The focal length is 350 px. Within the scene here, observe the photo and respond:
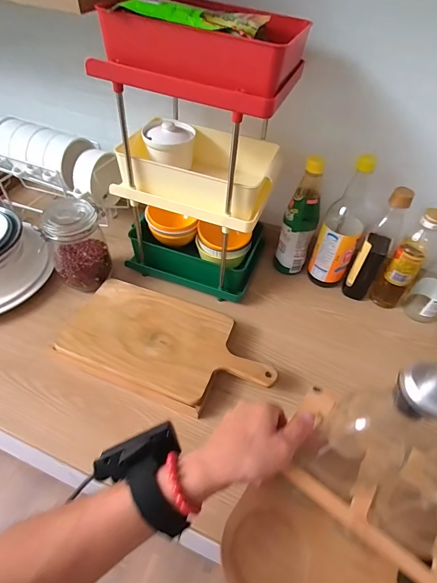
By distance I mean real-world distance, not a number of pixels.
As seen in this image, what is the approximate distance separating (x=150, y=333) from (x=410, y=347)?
517mm

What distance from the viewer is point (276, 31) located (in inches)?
18.82

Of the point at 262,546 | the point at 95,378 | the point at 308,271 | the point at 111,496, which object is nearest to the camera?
the point at 111,496

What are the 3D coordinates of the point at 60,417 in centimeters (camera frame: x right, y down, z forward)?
(-25.5, 20.4, 56.4)

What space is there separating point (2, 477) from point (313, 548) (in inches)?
52.82

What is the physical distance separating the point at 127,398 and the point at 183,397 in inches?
3.54

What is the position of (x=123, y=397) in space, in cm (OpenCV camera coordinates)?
(-15.1, 16.9, 55.6)

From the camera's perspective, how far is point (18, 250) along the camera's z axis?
70.0 centimetres

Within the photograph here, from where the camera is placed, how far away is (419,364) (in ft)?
2.255

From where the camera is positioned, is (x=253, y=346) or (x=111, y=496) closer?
(x=111, y=496)

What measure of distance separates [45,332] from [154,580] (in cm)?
93.5

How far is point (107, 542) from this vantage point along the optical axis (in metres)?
0.271

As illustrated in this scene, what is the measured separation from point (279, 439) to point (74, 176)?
0.629 metres

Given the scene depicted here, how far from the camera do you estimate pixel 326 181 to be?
0.702 m

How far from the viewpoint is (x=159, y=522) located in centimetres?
28.6

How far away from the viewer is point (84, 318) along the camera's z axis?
60.5 cm

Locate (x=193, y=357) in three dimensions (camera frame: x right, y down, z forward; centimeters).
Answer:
(-4.1, 11.1, 58.5)

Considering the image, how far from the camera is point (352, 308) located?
74.1cm

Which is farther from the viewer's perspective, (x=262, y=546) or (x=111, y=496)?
(x=262, y=546)

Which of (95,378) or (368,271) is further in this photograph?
(368,271)

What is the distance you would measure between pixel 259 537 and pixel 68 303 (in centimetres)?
52.7

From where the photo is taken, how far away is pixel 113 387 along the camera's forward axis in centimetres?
56.0

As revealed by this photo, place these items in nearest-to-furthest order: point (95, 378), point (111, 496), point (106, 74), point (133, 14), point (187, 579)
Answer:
1. point (111, 496)
2. point (133, 14)
3. point (106, 74)
4. point (95, 378)
5. point (187, 579)
